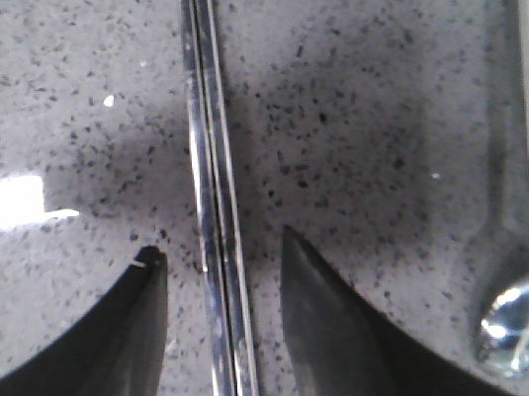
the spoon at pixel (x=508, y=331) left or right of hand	Right.
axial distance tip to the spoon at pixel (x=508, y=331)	3 cm.
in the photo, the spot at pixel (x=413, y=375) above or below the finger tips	Below.
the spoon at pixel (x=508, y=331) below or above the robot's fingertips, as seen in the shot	Below.
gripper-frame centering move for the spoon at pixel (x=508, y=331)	Right 9 cm; down 4 cm.
